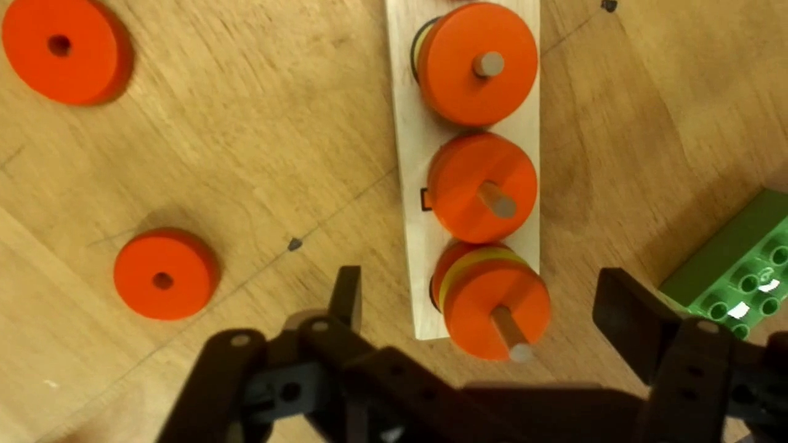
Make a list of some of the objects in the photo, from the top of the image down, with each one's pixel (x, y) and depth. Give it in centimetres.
orange wooden disc: [78, 52], 14.9 cm
orange wooden disc: [449, 82], 14.0 cm
wooden peg board: [420, 132], 16.3 cm
orange wooden disc: [456, 173], 14.8 cm
orange wooden disc: [456, 251], 17.2 cm
yellow wooden disc: [457, 269], 16.0 cm
orange wooden disc: [163, 274], 17.6 cm
green toy brick: [739, 279], 18.3 cm
orange wooden disc: [470, 302], 15.1 cm

